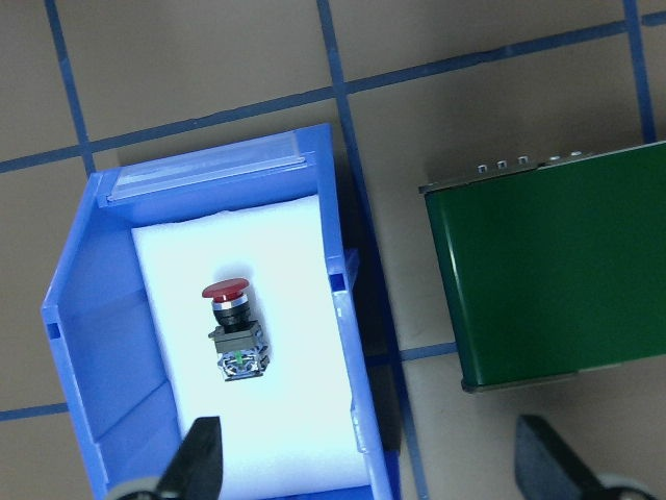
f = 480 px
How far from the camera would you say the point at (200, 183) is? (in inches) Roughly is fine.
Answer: ~14 in
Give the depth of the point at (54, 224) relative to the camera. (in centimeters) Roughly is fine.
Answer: ~45 cm
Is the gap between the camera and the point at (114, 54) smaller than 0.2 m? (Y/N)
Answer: N
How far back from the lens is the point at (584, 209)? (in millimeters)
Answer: ~339 mm
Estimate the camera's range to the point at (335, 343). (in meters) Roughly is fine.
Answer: ~0.41 m
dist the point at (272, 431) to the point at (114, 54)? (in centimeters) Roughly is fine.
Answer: ~36 cm
